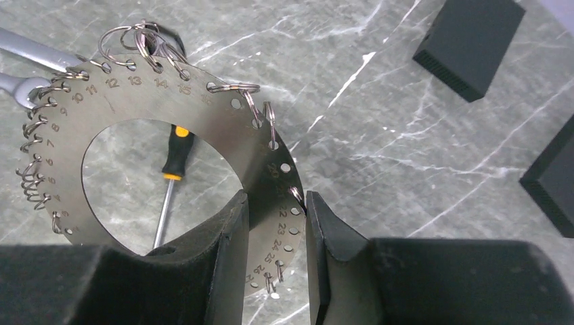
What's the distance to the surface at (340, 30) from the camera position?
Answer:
Along the camera's viewing axis, the surface at (340, 30) is 36.2 centimeters out.
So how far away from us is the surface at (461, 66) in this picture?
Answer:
Relative to the camera, the surface at (461, 66) sits at a depth of 36.4 centimeters.
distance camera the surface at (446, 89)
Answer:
The distance from the camera to the surface at (446, 89) is 38.4 centimeters.
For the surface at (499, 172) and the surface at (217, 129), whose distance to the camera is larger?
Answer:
Of the surface at (499, 172) and the surface at (217, 129), the one sitting further away is the surface at (499, 172).
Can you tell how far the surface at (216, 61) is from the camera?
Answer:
The surface at (216, 61) lies at roughly 32.2 centimeters from the camera.
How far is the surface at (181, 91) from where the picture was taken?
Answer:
The depth of the surface at (181, 91) is 11.9 centimeters.
